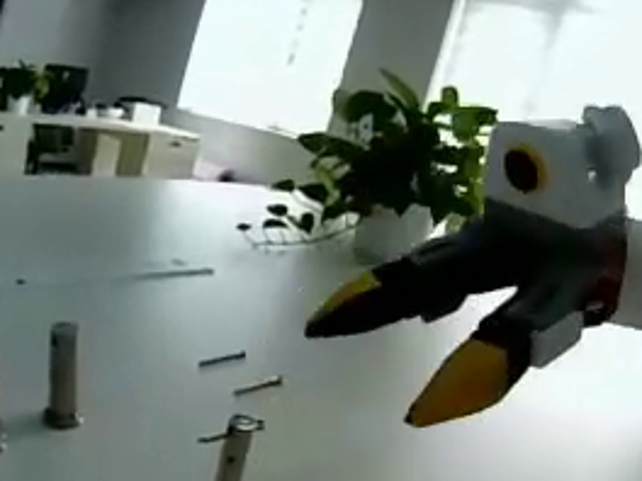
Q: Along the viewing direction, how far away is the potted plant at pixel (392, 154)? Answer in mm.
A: 924
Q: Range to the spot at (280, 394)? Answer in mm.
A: 401
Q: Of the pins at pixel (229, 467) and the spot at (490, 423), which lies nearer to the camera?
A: pins at pixel (229, 467)
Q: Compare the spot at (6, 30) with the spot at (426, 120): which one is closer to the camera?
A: spot at (426, 120)
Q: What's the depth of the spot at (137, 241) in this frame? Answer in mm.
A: 699
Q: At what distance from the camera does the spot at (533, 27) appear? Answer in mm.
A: 2504
